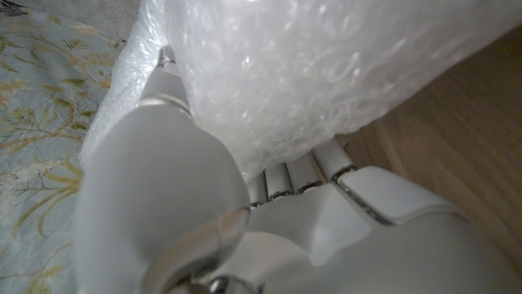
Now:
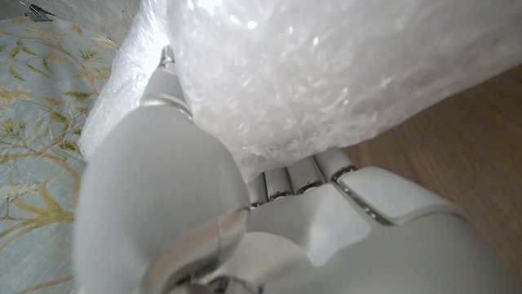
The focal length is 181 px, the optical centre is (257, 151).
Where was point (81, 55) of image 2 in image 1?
[66, 44]
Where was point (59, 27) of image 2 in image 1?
[36, 19]
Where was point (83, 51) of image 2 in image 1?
[67, 41]
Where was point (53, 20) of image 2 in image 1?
[27, 13]
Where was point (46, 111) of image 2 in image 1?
[49, 98]
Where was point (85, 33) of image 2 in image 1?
[63, 23]
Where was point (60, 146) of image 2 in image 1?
[72, 127]
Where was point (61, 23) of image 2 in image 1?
[36, 15]
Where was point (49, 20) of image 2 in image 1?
[23, 13]
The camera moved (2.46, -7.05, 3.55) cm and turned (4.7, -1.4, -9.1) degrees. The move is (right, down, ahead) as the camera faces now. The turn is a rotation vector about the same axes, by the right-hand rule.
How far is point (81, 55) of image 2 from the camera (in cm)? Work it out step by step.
Same point in image 1: (66, 44)
Lens distortion: small, but non-square pixels can throw off triangulation
Estimated depth ≈ 58.5 cm
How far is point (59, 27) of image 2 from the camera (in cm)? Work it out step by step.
Same point in image 1: (36, 19)
Lens distortion: small, but non-square pixels can throw off triangulation
Estimated depth ≈ 61.1 cm
